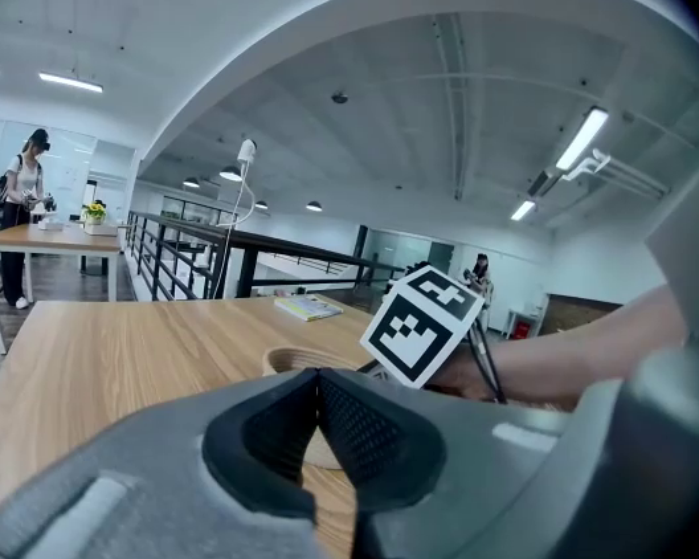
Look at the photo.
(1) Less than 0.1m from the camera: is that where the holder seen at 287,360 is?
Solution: No.
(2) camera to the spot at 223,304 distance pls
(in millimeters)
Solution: Around 605mm.
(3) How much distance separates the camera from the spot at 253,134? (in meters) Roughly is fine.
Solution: Around 3.45m.
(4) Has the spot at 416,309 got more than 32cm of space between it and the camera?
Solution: No.
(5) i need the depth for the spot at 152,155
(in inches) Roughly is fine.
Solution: Around 86in.
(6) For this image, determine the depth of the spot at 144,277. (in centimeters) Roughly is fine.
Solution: Around 165cm.
